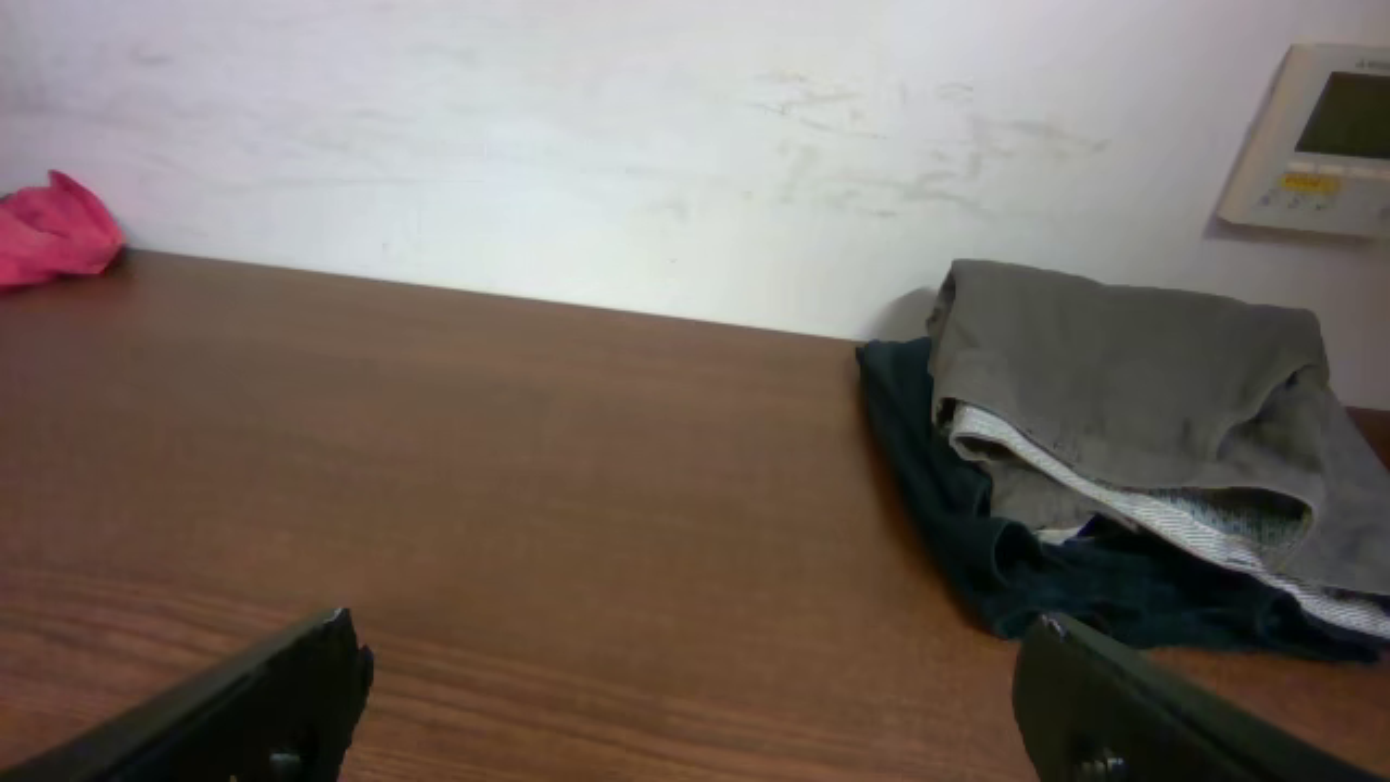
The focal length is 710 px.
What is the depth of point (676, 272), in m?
0.612
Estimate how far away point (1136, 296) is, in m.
0.469
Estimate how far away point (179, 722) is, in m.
0.062
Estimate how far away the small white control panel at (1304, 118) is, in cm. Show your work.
Physical size ~ 12.8 cm
Edge pixels: (1304, 46), (1304, 229)
Size in pixels = 229 - 46 = 183 px
Depth = focal length * physical size / size in pixels = 710 * 12.8 / 183 = 49.7 cm
